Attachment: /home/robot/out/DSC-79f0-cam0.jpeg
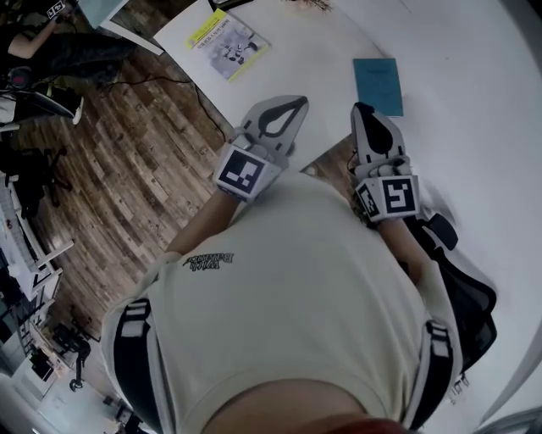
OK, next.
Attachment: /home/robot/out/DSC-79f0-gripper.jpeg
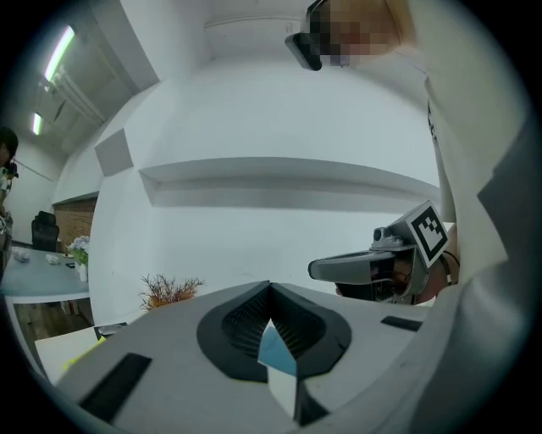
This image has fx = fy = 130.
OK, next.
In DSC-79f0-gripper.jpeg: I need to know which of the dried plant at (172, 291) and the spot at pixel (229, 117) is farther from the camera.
The farther one is the spot at pixel (229, 117).
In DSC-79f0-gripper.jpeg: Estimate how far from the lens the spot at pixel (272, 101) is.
It's about 47.0 cm away.
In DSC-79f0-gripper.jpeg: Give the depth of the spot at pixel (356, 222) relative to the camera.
About 55.0 cm.
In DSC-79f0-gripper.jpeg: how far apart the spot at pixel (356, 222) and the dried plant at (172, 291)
About 83.4 cm.
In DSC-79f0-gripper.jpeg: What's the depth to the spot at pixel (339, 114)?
It's about 45.1 cm away.
